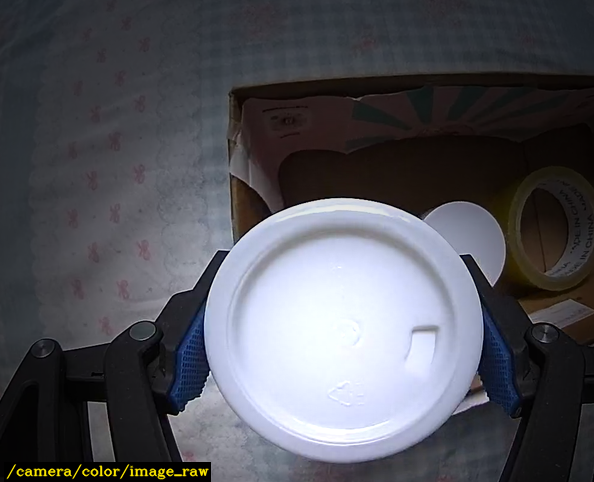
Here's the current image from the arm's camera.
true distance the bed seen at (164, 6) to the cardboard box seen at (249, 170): 0.229 m
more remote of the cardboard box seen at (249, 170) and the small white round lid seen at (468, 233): the small white round lid
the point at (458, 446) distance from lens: 0.259 m
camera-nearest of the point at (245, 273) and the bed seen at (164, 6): the point at (245, 273)
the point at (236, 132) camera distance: 0.178 m
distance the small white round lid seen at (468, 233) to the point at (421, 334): 0.165 m
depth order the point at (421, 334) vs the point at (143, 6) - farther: the point at (143, 6)
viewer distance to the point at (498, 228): 0.227 m
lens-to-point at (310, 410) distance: 0.085 m
